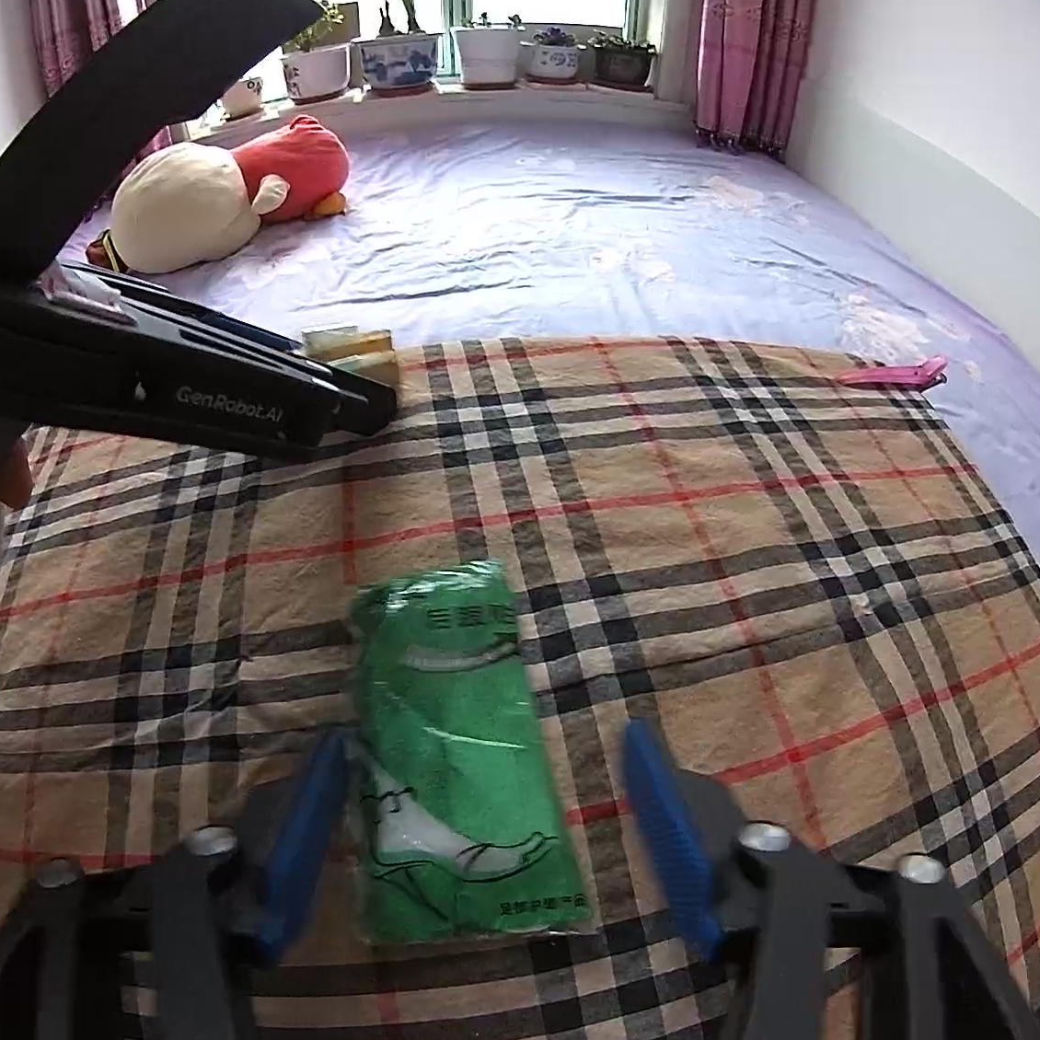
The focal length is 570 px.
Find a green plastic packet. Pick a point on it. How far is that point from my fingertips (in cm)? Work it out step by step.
Where the fingertips would meet: pixel (495, 742), depth ≈ 12.9 cm
Green plastic packet: pixel (464, 842), depth ≈ 10.5 cm
Forward = object depth - fingertip depth = 10.5 - 12.9 = -2.4 cm
Right of the fingertips ≈ -0.6 cm
Down from the fingertips ≈ 1.5 cm
Distance = √(forward² + right² + down²) = √((-2.4)² + (-0.6)² + 1.5²) = 2.9 cm
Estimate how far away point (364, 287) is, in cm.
72.4
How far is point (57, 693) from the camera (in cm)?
13.0
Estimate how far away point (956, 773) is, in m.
0.110
